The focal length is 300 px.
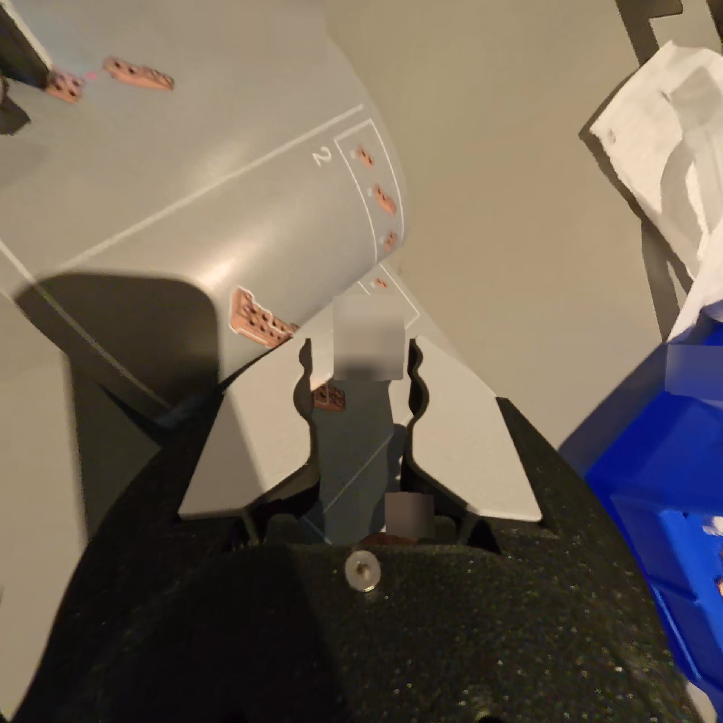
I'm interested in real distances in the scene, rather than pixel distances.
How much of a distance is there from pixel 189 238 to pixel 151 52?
6.4cm

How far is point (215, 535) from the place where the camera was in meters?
0.058

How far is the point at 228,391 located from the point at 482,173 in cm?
21.5

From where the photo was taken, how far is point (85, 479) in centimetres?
11.8

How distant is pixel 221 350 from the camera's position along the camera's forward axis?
10.0 centimetres

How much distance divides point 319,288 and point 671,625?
292 mm

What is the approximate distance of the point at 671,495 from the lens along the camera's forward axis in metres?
0.162

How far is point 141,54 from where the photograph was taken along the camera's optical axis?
95 mm

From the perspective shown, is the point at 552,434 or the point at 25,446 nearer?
the point at 25,446

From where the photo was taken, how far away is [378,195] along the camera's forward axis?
11.9 cm

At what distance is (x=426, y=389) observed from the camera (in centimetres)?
9.5

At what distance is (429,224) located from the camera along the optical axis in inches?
7.34

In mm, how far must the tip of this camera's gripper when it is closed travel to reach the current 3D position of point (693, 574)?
218

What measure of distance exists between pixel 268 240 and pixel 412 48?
19.6 cm

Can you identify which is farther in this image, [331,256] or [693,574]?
[693,574]

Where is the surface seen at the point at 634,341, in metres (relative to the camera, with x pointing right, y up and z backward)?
(0.223, 0.016, -0.247)

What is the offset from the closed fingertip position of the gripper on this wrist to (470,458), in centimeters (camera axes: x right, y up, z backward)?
(2.7, -3.3, 7.0)

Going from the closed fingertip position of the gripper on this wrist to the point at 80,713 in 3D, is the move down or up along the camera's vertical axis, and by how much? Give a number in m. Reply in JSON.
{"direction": "down", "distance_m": 0.052}

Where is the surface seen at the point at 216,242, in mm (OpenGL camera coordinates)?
(-44, 36, -92)

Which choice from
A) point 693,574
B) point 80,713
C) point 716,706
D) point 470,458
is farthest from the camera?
point 716,706

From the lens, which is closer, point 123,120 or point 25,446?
point 123,120

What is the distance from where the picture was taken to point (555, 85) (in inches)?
9.47

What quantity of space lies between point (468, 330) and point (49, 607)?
22.5 cm

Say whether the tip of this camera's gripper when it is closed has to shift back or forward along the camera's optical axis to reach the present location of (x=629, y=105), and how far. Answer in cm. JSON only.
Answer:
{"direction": "forward", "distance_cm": 10.9}

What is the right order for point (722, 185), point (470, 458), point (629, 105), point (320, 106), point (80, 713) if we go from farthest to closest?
point (629, 105) → point (722, 185) → point (320, 106) → point (470, 458) → point (80, 713)

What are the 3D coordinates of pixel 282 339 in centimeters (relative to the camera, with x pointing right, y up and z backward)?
(-3.0, 0.8, -11.4)

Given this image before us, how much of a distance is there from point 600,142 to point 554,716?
34.1 cm
